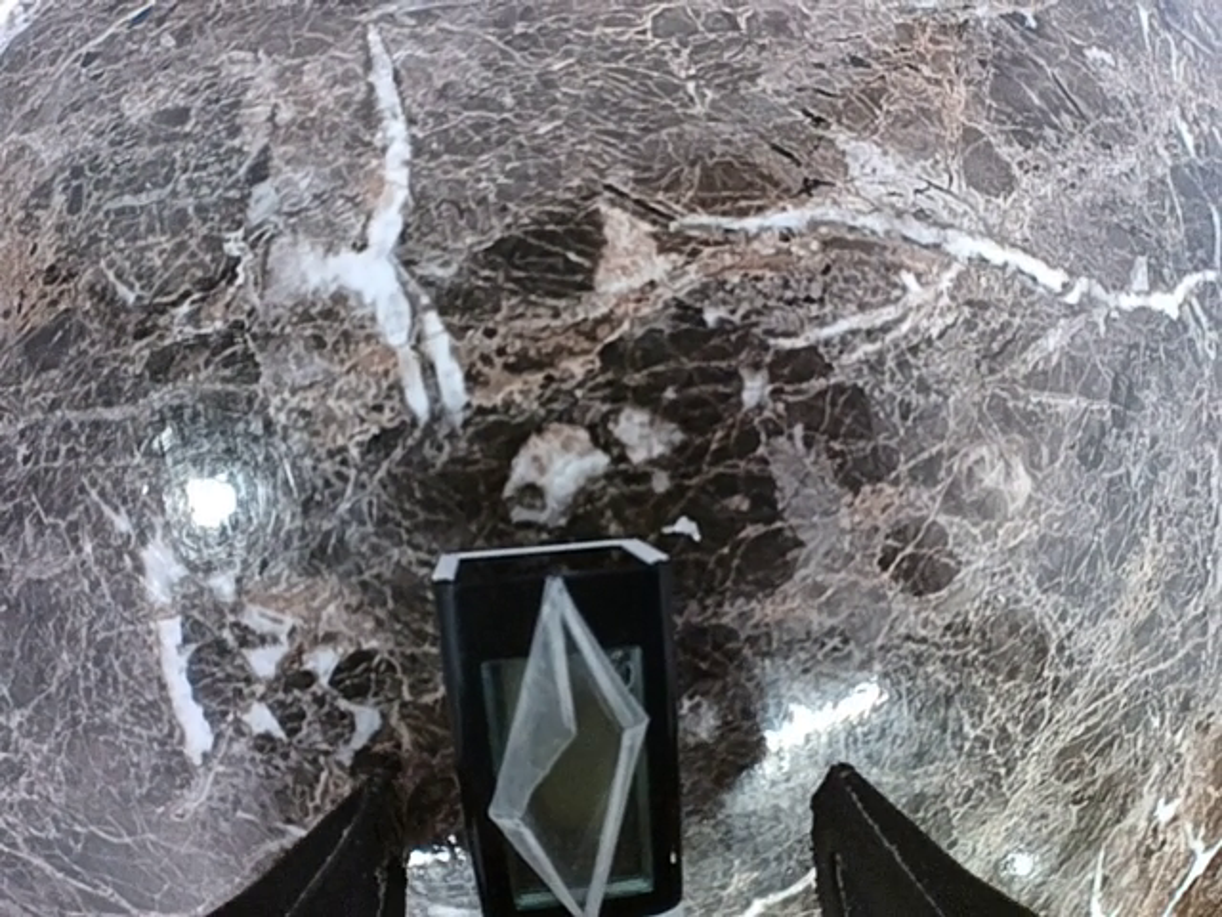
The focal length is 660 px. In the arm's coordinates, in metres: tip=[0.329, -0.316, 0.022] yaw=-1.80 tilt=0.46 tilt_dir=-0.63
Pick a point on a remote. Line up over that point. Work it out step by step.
Remote: at (558, 734)
Spot straight below the gripper: (600, 783)
Offset right in the image ≈ -0.009 m
Offset up in the image ≈ 0.016 m
Image right, in the arm's axes = (cos(yaw), sin(yaw)) = (cos(-1.80), sin(-1.80)) = (-0.227, -0.974)
Image up, in the arm's axes = (-sin(yaw), cos(yaw)) = (0.974, -0.227)
Move = offset right * image right + offset up * image up = -0.009 * (-0.227, -0.974) + 0.016 * (0.974, -0.227) = (0.018, 0.005) m
Goal = tip + move = (0.329, -0.316) + (0.018, 0.005) = (0.347, -0.311) m
Length of the move = sqrt(0.018^2 + 0.005^2) = 0.019 m
Lined up already (within 0.02 m)? 0.019 < 0.02, so yes
